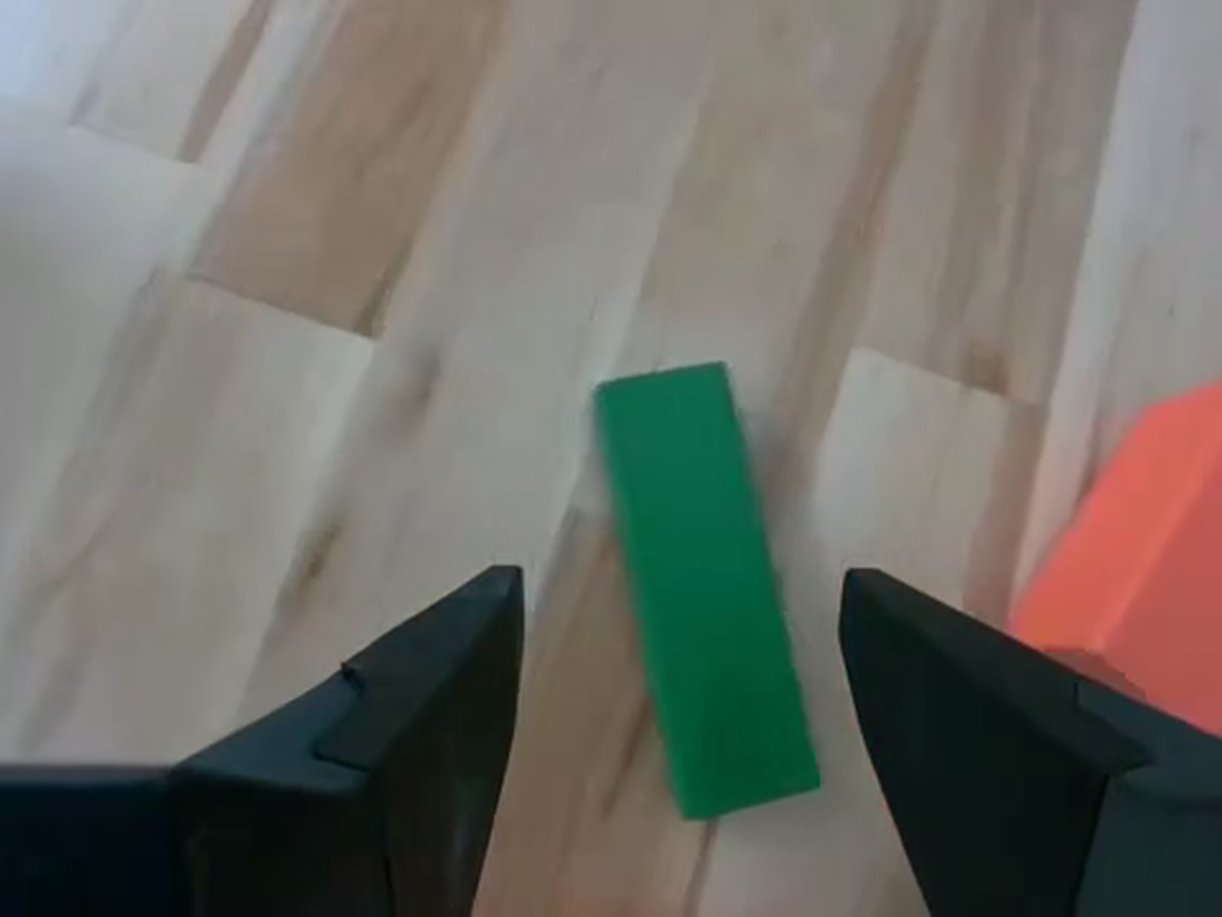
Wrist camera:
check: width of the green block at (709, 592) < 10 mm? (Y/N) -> N
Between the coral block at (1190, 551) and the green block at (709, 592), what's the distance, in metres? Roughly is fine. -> Close to 0.08 m.
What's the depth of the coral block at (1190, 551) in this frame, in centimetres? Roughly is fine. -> Roughly 13 cm from the viewpoint.
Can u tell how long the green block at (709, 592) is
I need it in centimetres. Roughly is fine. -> I'd guess 7 cm.
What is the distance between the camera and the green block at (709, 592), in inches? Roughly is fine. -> It's roughly 5 in from the lens.
